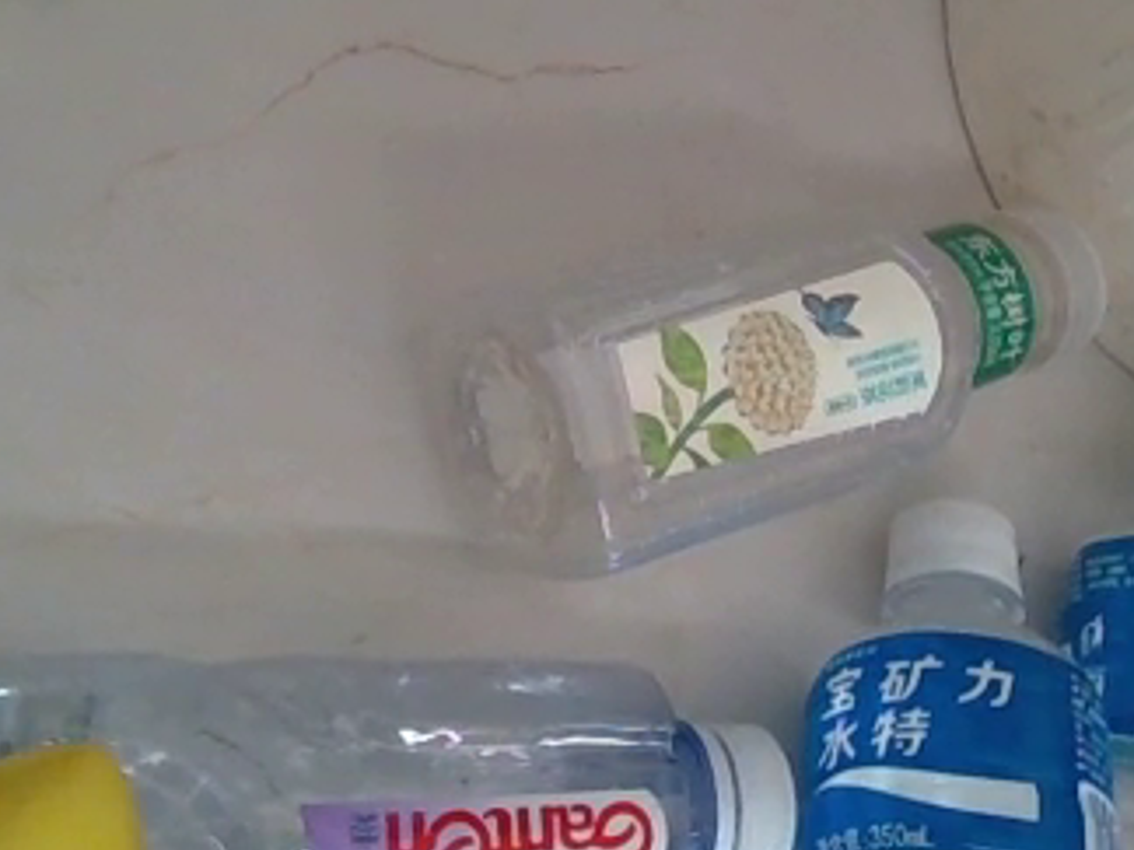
Rotate the picture so its right edge becomes the top. Is the small bottle at pixel (x=645, y=418) now above or below the green label at pixel (x=981, y=253)?
=> below
If this photo were flipped left-to-right, on which side would the green label at pixel (x=981, y=253) appear, left or right?
=> left
